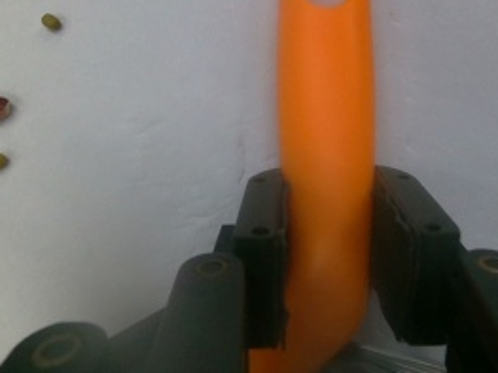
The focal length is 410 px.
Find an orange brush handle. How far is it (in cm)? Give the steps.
Location: (326, 108)
Edges: (284, 174), (372, 181)
Size in pixels = √((372 − 284)² + (181 − 174)²) = 88 px
True size ≈ 1.9 cm
Depth = focal length × true size ÷ size in pixels = 410 × 1.9 ÷ 88 = 8.9 cm
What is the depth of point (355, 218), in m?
0.086
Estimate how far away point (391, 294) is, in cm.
7.8
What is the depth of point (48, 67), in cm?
11.4
